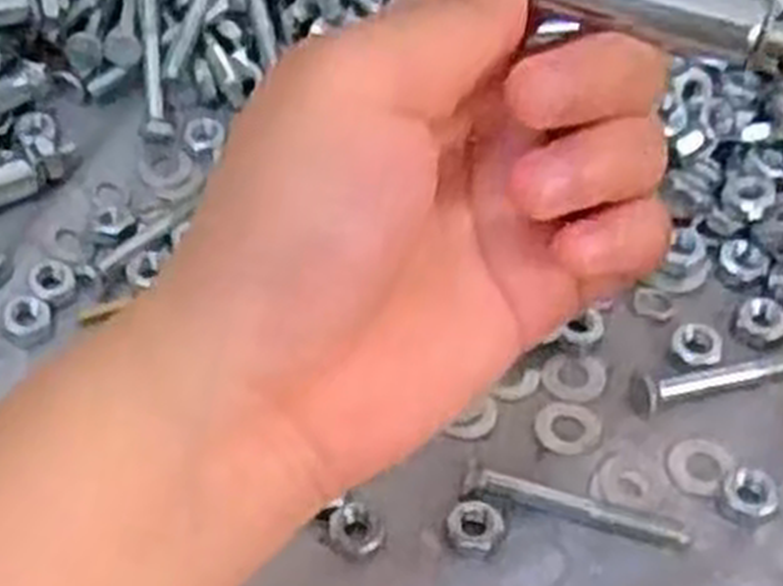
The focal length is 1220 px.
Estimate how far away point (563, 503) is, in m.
0.290
